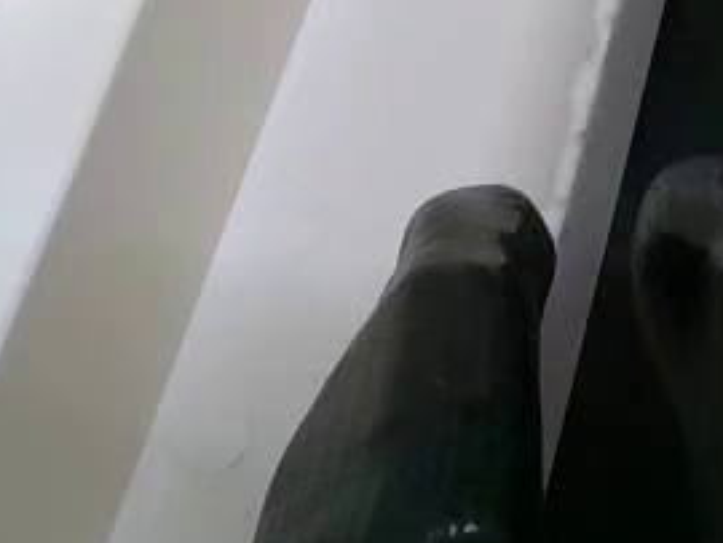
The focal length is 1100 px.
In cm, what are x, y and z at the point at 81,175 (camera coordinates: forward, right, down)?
(13.5, -3.3, -1.2)

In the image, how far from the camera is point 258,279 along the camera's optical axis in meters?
0.155

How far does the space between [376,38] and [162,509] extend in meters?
0.073

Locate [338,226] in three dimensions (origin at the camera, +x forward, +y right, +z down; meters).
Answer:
(0.155, -0.003, -0.007)

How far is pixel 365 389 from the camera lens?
2.76 inches

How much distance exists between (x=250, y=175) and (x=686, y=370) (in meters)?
0.089

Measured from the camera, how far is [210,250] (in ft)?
0.517

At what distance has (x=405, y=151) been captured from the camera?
156 millimetres

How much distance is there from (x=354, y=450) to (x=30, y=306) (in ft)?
0.242

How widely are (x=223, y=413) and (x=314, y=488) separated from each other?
0.083 meters

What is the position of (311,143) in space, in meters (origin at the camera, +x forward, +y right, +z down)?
(0.162, -0.007, -0.019)

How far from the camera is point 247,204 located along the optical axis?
0.528ft

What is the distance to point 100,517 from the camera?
5.63 inches

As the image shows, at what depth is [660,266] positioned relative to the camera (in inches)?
3.58

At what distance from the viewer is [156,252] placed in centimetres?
14.8

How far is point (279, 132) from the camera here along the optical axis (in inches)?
6.46
